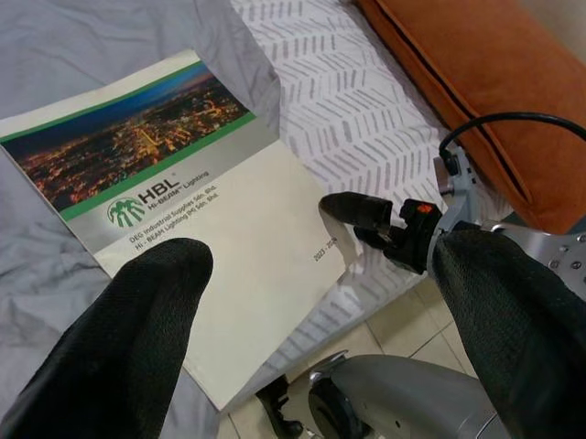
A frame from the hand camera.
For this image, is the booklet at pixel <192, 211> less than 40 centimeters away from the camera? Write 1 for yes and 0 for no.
1
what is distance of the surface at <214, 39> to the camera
The z-distance from the camera to the surface at <214, 39> is 39.9 centimeters.
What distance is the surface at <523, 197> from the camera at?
The z-distance from the camera to the surface at <523, 197> is 44.0 centimeters.
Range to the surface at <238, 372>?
The depth of the surface at <238, 372> is 26.5 centimeters.
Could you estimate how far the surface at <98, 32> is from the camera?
In camera coordinates, the surface at <98, 32> has a depth of 35.5 centimeters.
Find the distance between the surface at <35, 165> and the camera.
From the viewpoint of this photo, the surface at <35, 165> is 27.5 centimeters away.
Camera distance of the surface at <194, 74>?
The surface at <194, 74> is at a depth of 36.6 centimeters.
